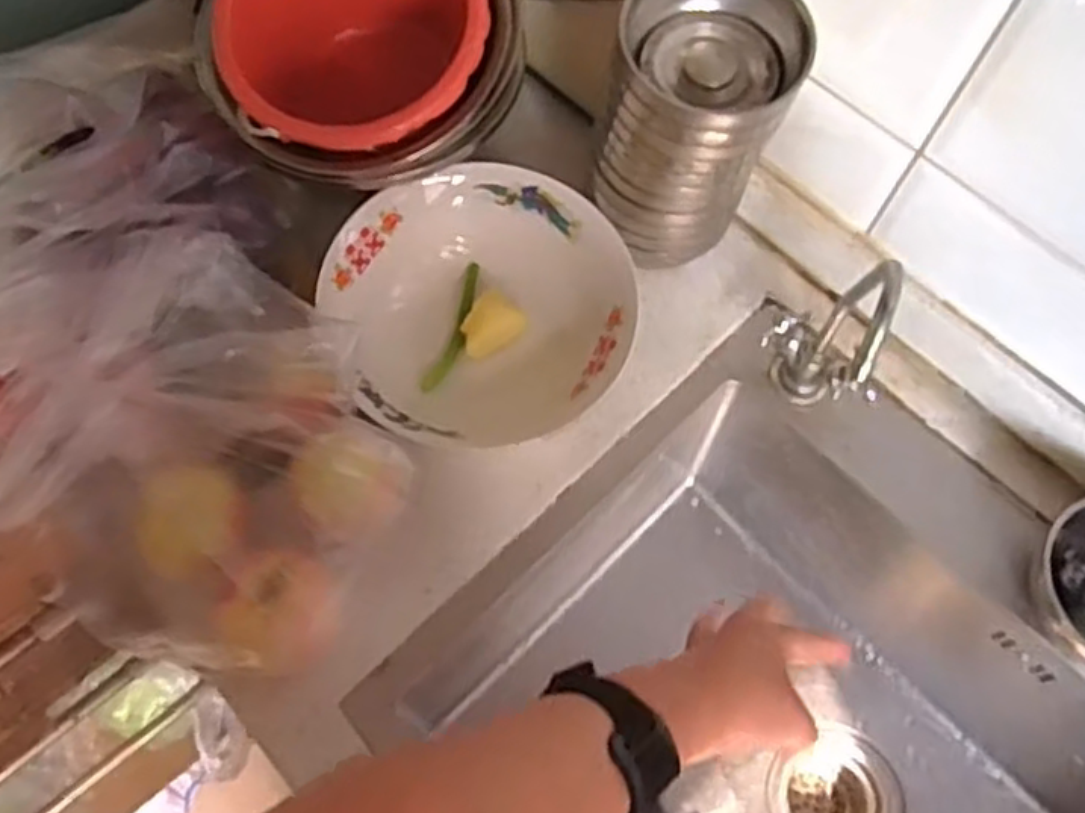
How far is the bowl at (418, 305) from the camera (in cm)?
72.7
